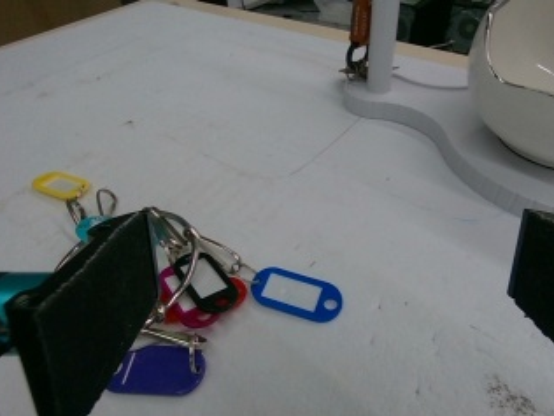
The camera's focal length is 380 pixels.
Lengthwise, the blue tag at (291, 294) comes in at around 0.047 m.
From the lens, the yellow tag at (63, 186) is about 0.268 m away.
When the white post and the blue tag at (291, 294) are compared by camera distance, the farther is the white post.
